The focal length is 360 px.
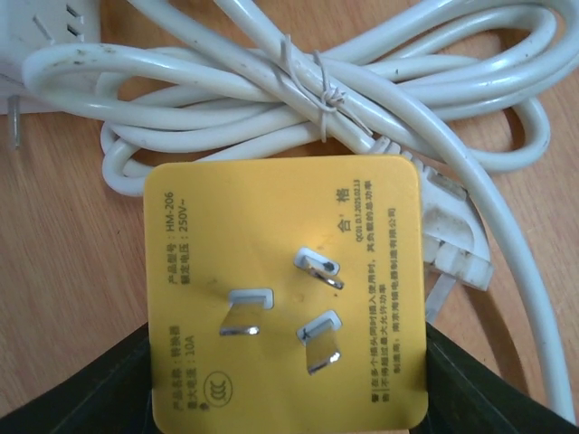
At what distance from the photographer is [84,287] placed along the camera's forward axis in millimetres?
141

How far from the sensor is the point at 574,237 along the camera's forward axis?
0.128 metres

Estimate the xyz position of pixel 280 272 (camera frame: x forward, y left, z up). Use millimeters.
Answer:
(72, 1, -12)

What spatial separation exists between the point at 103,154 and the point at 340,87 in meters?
0.097

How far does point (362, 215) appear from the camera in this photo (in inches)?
2.85

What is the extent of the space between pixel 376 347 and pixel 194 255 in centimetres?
4.2

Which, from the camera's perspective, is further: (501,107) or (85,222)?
(85,222)

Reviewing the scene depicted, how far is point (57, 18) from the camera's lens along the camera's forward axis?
10.9 centimetres

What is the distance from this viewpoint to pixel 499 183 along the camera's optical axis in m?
0.129

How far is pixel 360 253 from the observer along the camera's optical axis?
72 millimetres

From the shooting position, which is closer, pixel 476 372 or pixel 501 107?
pixel 476 372

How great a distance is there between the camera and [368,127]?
0.104m

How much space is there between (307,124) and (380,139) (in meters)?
0.023

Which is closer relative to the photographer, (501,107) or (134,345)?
(134,345)

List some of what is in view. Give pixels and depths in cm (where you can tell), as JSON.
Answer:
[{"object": "plug", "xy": [280, 289], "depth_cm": 7.2}, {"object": "bundled white cable", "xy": [317, 81]}]

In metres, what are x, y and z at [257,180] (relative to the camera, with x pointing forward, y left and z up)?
(0.072, 0.006, 0.007)

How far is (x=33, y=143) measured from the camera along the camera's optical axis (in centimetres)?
14.2

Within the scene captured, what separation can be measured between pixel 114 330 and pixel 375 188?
0.398 ft
